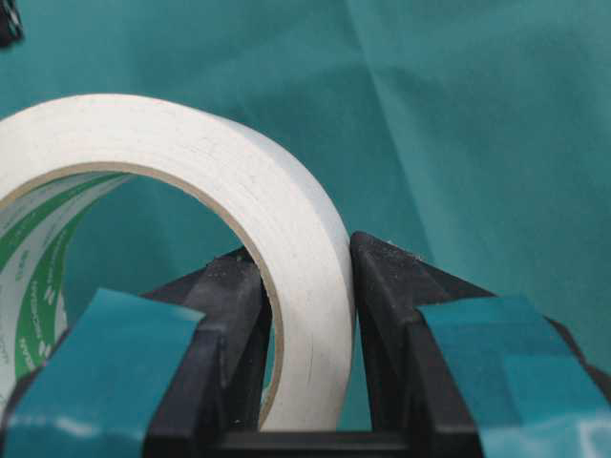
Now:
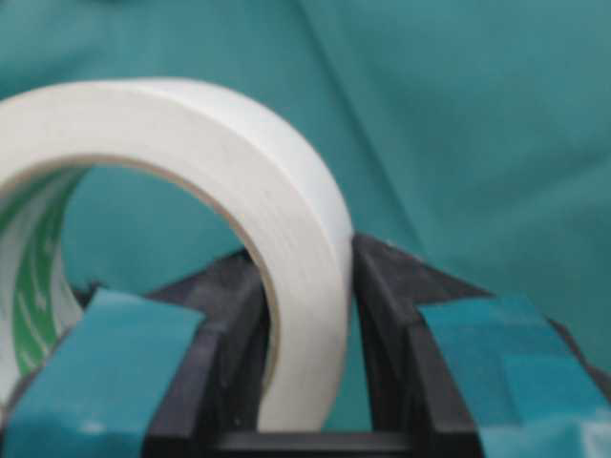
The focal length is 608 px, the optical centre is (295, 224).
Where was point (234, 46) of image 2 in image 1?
out of view
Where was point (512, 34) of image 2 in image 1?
out of view
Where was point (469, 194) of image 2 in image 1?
[415, 13]
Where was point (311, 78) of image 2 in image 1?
out of view
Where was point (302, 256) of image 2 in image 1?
moved
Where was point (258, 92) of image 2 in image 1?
out of view
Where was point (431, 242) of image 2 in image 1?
[365, 62]
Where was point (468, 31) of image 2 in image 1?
out of view
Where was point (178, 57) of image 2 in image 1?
out of view
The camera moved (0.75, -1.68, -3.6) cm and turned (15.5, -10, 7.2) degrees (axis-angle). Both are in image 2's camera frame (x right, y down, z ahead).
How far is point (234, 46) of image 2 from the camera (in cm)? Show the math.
Match in image 1: out of view, so can't triangulate
Depth by eye ≈ 44.9 cm
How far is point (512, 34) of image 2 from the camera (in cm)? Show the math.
Match in image 1: out of view, so can't triangulate
Depth by eye ≈ 38.1 cm
